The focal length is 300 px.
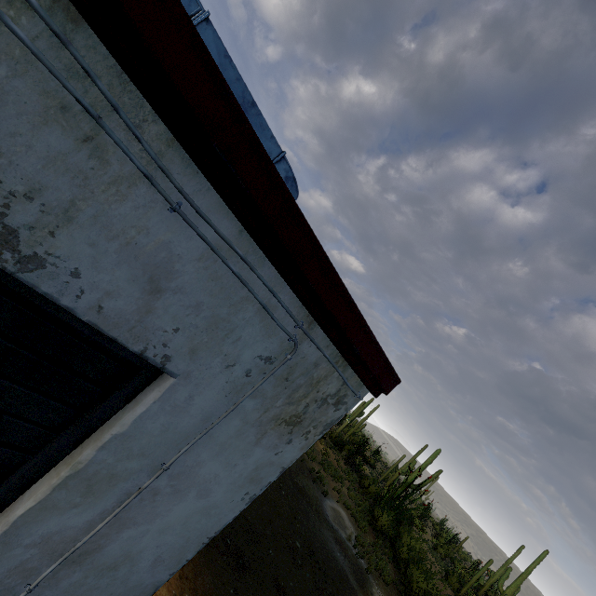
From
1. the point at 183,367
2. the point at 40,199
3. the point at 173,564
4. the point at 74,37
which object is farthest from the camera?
the point at 173,564

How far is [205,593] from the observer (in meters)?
5.14

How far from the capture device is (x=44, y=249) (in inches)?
43.9

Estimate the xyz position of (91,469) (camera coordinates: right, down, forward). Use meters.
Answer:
(-1.11, 0.93, 1.61)

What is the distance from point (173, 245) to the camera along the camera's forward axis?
132 cm

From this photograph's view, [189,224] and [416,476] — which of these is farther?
[416,476]

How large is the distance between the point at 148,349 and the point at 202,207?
744mm

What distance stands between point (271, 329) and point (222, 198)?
79cm

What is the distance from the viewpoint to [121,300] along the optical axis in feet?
4.32

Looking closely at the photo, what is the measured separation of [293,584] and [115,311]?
9.78 metres

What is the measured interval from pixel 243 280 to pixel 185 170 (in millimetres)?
559

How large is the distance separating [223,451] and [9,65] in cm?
210

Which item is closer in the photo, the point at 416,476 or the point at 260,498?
the point at 260,498

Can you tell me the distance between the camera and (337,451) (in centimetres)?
2816

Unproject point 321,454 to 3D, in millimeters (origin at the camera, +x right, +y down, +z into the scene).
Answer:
(1838, 12144, 23062)

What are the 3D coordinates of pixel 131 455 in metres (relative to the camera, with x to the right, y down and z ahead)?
(-0.94, 0.89, 1.69)

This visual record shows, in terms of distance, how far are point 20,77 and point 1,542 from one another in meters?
2.15

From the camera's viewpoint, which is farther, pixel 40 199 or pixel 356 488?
pixel 356 488

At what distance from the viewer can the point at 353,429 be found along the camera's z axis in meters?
38.2

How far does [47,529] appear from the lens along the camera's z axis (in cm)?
164

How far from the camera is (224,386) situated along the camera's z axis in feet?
5.85

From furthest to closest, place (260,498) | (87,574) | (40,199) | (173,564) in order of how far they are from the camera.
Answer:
(260,498) → (173,564) → (87,574) → (40,199)

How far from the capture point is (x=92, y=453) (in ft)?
5.14
